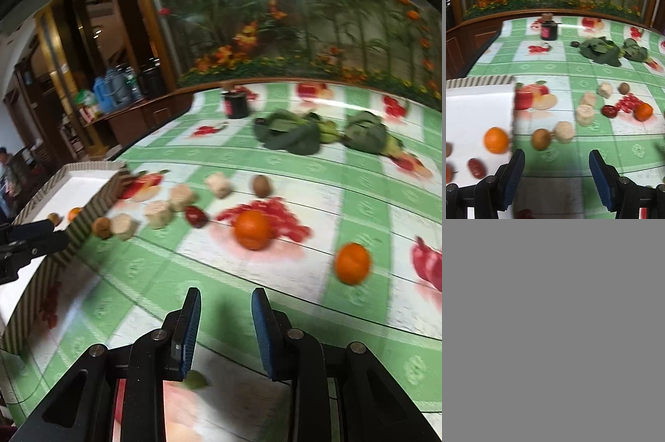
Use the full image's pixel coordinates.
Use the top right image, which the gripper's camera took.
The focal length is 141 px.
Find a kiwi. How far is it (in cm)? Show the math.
Pixel: (541, 139)
Endpoints: (540, 128), (543, 150)
Size in the image = sqrt((543 - 540)**2 + (150 - 128)**2) = 22 px
Real size ~ 2.8 cm
Distance = focal length * real size / size in the image = 141 * 2.8 / 22 = 17.9 cm
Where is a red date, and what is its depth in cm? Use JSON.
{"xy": [477, 168], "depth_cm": 14.3}
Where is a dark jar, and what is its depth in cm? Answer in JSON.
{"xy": [549, 30], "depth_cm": 37.8}
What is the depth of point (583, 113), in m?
0.20
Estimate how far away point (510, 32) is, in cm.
45.2
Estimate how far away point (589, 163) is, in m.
0.11
